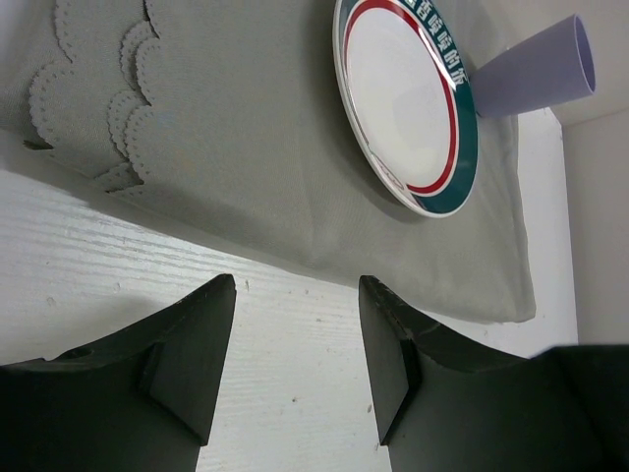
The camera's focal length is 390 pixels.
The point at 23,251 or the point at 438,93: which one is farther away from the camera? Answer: The point at 438,93.
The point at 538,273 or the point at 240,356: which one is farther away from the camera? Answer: The point at 538,273.
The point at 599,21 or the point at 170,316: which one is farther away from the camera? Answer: The point at 599,21.
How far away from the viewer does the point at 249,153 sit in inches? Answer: 7.8 in.
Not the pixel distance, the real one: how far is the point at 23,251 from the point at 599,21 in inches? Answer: 27.6 in.
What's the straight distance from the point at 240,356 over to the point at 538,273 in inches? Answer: 19.6 in.
